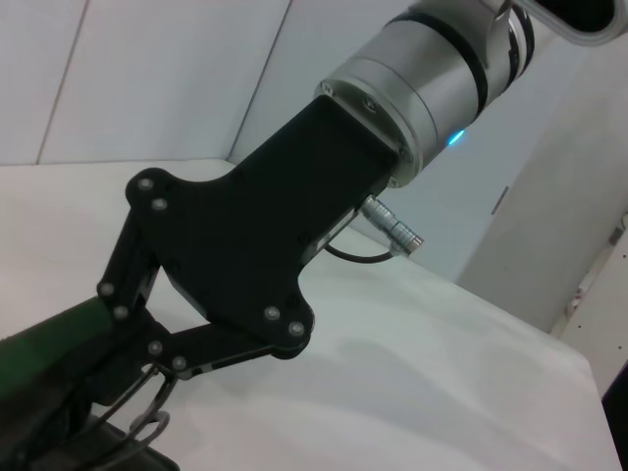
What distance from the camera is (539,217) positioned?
1696mm

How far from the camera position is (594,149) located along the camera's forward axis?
1.639 m

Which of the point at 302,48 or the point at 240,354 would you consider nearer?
the point at 240,354

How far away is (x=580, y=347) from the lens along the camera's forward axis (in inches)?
71.49

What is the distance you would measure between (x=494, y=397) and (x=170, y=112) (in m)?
0.488

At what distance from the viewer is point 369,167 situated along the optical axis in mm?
235

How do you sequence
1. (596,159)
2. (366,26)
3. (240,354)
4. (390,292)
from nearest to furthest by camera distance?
1. (240,354)
2. (390,292)
3. (366,26)
4. (596,159)

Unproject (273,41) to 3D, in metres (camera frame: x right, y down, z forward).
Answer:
(-0.051, -0.292, 0.889)

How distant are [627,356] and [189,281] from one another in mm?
1882

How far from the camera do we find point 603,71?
1.553 meters

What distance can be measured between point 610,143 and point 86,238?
155.1 centimetres

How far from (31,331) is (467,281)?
163.2cm

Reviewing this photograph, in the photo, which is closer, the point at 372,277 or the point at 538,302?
the point at 372,277

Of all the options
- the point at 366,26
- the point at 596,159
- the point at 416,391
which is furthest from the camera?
the point at 596,159

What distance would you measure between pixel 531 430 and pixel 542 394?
9.7 cm

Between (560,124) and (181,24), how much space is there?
1.238 m

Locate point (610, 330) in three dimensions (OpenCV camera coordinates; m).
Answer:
(0.895, 0.272, 1.784)

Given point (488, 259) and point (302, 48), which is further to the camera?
point (488, 259)

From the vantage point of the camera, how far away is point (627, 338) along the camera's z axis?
1774 mm

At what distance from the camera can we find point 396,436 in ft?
1.345

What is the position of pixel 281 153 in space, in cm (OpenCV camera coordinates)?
(-1.0, -3.3, 23.1)

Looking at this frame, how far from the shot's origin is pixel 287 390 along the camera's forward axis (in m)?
0.403

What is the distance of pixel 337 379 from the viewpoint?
447 millimetres
